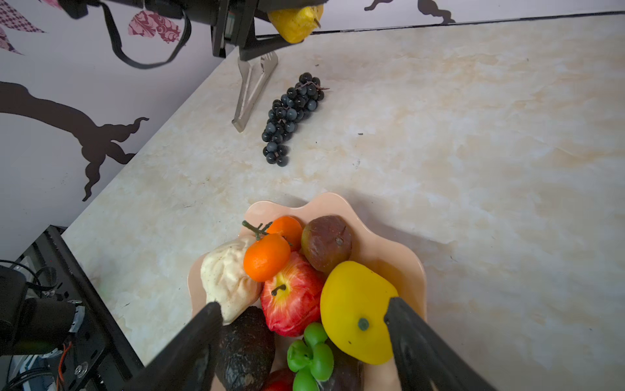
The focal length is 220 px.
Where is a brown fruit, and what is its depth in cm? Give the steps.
Location: (326, 242)
Edge pixels: (307, 259), (347, 223)
Span in pixels = √((347 − 307)² + (259 − 223)²) = 54 px
Physical span ≈ 5.3 cm
Depth = focal length × physical span / span in pixels = 220 × 5.3 / 54 = 21.6 cm
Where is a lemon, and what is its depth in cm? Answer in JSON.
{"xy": [355, 305], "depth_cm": 15.0}
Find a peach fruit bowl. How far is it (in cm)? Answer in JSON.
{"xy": [325, 201], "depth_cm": 24.4}
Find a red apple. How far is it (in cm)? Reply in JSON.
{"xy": [290, 297], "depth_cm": 19.4}
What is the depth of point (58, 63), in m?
0.468
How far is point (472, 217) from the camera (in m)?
0.247
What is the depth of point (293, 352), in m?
0.174
